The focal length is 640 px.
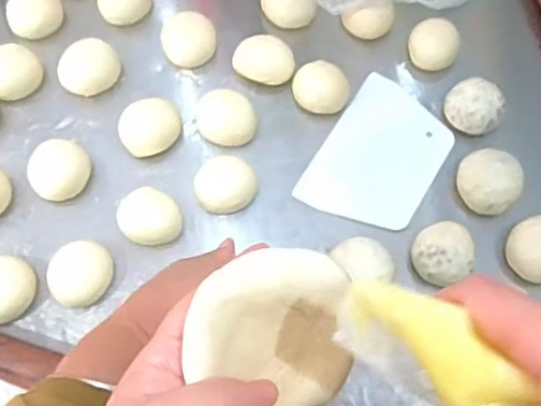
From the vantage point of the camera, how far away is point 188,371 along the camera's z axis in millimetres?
267

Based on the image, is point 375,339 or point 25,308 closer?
point 375,339

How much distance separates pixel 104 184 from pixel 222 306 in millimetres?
351

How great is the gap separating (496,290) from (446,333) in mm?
28

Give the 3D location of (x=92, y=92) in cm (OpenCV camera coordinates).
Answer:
(-17.3, -10.7, 63.0)

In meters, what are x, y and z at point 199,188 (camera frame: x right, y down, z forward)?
(-0.063, -0.013, 0.568)

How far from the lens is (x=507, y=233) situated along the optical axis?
1.880 feet

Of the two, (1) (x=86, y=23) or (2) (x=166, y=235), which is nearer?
(2) (x=166, y=235)

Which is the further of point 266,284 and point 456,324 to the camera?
point 266,284

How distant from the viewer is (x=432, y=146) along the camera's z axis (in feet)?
2.004

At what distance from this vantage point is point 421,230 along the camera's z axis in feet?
1.853

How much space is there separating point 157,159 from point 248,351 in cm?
35.8

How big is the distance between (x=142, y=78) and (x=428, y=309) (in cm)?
47.7

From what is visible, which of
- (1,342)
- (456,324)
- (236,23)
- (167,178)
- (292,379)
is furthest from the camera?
(236,23)

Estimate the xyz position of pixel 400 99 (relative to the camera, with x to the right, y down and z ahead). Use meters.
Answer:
(0.128, -0.102, 0.624)

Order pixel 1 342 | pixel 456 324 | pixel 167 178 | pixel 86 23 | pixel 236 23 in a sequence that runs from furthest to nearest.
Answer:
pixel 236 23
pixel 86 23
pixel 167 178
pixel 1 342
pixel 456 324

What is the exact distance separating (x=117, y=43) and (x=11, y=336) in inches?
12.03

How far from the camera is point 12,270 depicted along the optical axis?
0.555 metres

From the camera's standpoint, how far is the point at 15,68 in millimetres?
622

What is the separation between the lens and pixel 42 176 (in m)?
0.583

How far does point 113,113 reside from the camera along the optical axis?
0.628 m

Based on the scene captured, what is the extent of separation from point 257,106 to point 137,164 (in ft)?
0.415

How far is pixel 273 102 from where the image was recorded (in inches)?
24.56
